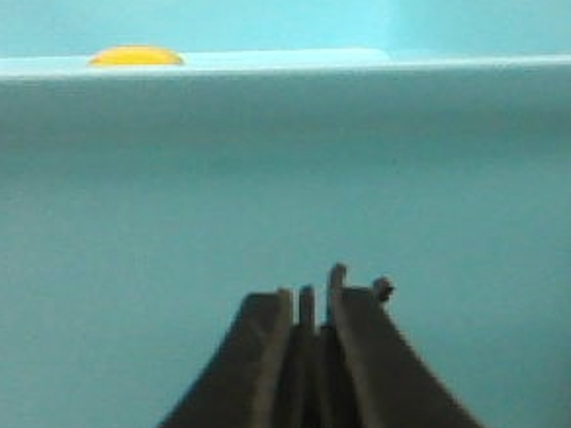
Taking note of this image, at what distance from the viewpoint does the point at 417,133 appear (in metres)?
0.178

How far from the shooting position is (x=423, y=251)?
0.635ft

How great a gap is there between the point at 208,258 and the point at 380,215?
0.115 ft

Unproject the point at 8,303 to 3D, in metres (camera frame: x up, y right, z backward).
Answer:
(-0.018, -0.055, -0.194)

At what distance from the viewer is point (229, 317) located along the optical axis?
0.199 meters

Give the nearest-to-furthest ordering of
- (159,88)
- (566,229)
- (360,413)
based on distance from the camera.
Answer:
(360,413)
(159,88)
(566,229)

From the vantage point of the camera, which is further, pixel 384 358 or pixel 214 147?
pixel 214 147

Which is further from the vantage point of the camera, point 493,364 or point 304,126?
point 493,364

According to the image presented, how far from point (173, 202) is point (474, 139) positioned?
2.30 inches

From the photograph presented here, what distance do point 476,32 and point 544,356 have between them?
140 mm

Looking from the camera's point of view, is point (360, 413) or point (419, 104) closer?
point (360, 413)

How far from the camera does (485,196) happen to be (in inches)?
7.36

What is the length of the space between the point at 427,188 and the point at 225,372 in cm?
9.7

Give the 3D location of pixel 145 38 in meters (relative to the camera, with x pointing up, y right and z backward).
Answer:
(0.089, -0.071, -0.481)

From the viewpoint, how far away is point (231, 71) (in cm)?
17.0

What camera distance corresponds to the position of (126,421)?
0.696ft

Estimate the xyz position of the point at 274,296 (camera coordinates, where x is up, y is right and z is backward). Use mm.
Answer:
(-10, -1, -116)

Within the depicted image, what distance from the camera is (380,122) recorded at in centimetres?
17.6

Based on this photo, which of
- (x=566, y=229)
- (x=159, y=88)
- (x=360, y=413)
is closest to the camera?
(x=360, y=413)

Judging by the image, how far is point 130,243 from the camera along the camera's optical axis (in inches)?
7.41

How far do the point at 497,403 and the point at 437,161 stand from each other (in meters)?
0.066

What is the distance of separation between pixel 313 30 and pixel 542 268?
12.04 inches

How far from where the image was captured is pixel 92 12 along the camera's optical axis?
1.555ft
